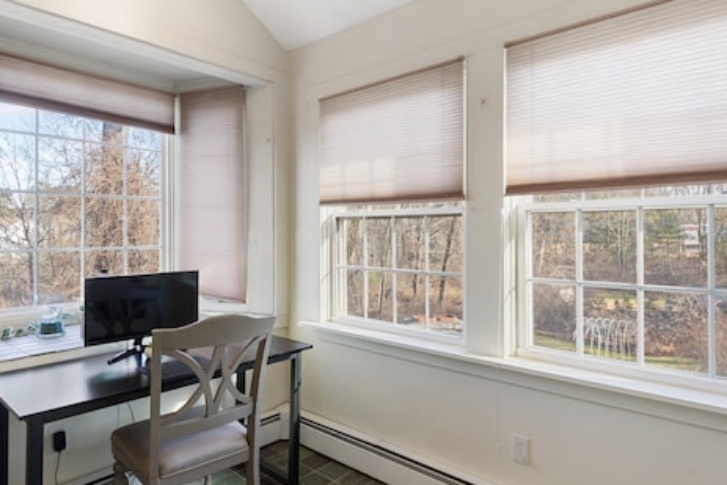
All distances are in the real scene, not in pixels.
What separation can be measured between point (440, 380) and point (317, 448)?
38.9 inches

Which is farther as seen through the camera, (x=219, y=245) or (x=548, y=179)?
(x=219, y=245)

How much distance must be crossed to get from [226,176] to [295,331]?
1103 millimetres

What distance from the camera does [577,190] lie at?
1.81 meters

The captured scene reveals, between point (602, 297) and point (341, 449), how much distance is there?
64.3 inches

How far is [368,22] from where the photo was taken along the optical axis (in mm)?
2511

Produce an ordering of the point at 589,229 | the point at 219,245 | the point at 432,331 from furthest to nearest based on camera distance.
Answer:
the point at 219,245, the point at 432,331, the point at 589,229

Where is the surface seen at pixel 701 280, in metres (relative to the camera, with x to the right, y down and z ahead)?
(1.22, 0.14, 1.63)

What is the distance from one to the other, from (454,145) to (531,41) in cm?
53

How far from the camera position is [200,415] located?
1.84 metres

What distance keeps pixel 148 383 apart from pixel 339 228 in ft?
4.53

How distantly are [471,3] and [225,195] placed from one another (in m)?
1.81

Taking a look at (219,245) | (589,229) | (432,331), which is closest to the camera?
(589,229)

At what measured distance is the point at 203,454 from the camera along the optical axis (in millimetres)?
1781

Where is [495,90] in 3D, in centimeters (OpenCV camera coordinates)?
(59, -68, 203)

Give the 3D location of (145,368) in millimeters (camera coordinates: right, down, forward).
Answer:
(-973, 562, 2004)

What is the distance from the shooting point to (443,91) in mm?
2208

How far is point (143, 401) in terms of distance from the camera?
237 centimetres

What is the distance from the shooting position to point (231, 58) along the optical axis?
2.59 meters

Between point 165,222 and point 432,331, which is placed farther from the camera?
point 165,222

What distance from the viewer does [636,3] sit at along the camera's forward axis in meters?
1.68

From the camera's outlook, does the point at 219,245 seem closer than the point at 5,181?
No

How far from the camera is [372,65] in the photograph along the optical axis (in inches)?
98.1
